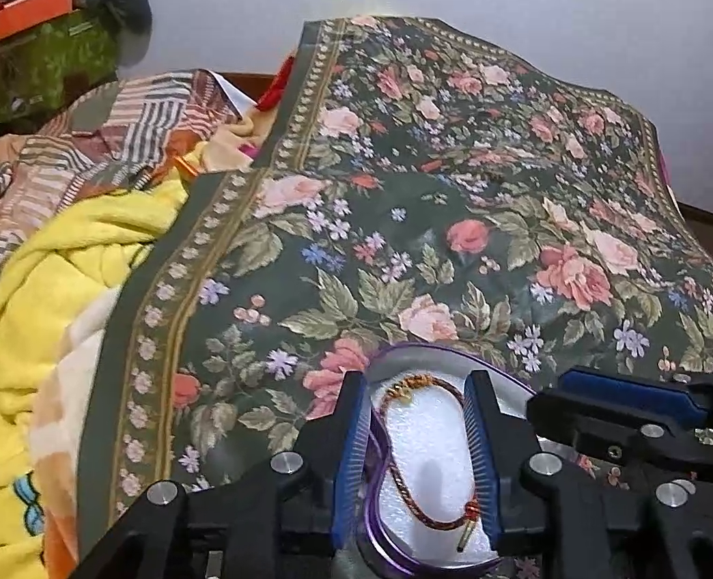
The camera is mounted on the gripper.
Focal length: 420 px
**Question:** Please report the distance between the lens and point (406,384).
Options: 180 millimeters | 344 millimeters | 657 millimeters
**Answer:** 180 millimeters

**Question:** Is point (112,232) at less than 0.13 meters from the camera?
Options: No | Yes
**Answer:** No

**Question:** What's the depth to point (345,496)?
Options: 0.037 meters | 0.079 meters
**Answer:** 0.079 meters

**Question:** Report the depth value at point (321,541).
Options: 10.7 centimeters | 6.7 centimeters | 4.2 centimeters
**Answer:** 6.7 centimeters

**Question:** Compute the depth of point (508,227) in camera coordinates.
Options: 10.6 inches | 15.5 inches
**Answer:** 10.6 inches

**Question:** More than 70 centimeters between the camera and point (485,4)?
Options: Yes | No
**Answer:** Yes

